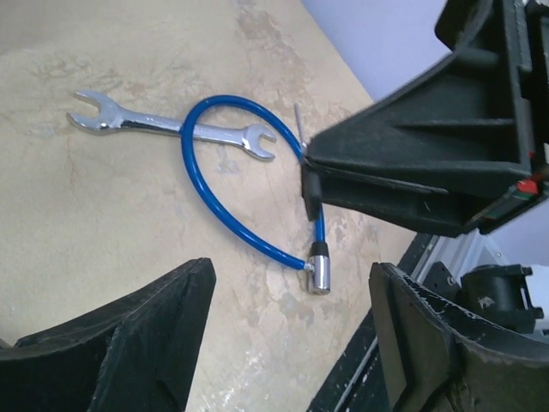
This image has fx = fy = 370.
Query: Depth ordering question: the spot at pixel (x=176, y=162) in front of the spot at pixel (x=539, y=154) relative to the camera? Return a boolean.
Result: false
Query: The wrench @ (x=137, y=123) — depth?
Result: 38.2 centimetres
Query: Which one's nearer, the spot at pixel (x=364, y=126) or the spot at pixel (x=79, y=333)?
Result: the spot at pixel (x=79, y=333)
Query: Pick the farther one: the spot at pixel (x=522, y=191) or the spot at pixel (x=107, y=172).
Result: the spot at pixel (x=107, y=172)
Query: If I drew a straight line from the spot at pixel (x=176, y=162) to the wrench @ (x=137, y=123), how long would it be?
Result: 5.3 centimetres
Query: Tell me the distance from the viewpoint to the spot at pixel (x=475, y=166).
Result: 13.0 centimetres
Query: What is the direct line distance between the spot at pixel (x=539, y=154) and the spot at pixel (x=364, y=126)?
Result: 6.8 centimetres
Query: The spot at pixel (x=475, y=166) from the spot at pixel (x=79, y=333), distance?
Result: 13.2 centimetres
